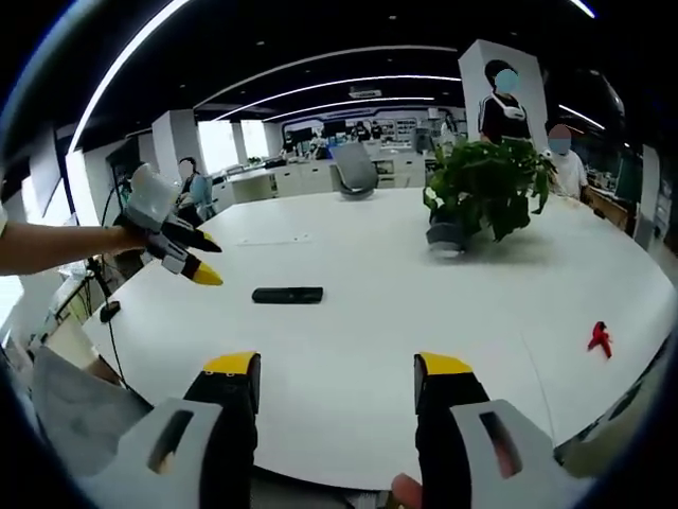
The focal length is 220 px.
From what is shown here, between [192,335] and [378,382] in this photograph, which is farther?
[192,335]

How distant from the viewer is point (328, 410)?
227mm

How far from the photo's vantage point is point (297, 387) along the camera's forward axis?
0.861 feet

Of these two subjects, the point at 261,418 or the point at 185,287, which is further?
the point at 185,287

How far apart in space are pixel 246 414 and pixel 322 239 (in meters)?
0.61

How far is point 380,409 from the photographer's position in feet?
0.72

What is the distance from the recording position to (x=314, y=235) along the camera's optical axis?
691 millimetres

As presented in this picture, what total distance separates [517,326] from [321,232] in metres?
0.59

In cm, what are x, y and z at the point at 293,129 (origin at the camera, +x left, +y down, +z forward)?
(106.1, -304.2, 478.7)

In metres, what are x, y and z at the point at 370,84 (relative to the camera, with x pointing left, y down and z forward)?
(-0.726, -3.791, 3.891)

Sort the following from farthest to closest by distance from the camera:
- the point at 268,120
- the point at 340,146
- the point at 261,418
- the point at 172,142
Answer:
the point at 268,120
the point at 172,142
the point at 340,146
the point at 261,418

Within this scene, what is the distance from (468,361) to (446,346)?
44 mm

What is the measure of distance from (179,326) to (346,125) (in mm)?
5095

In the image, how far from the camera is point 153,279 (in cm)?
59.0

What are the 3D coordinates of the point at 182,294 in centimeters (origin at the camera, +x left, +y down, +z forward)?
(41.6, 10.6, 49.2)

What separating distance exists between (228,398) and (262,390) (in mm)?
239

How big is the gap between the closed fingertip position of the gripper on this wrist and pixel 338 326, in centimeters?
23.9

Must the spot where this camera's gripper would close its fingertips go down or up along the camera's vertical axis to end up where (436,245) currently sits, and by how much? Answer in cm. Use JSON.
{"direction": "up", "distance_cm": 7.8}

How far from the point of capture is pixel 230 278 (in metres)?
0.54

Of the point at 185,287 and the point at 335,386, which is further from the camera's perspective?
the point at 185,287

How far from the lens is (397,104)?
168.78 inches

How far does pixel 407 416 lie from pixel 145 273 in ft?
3.13

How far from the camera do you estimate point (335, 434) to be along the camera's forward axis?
0.20 metres

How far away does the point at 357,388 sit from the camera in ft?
0.83

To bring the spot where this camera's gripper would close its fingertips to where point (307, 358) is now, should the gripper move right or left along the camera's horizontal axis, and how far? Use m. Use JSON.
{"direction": "left", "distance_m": 0.055}

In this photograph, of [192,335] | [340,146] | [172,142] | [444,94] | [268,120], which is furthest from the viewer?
[268,120]

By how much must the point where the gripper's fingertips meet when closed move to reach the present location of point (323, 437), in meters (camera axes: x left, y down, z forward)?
(0.027, 0.156, 0.068)
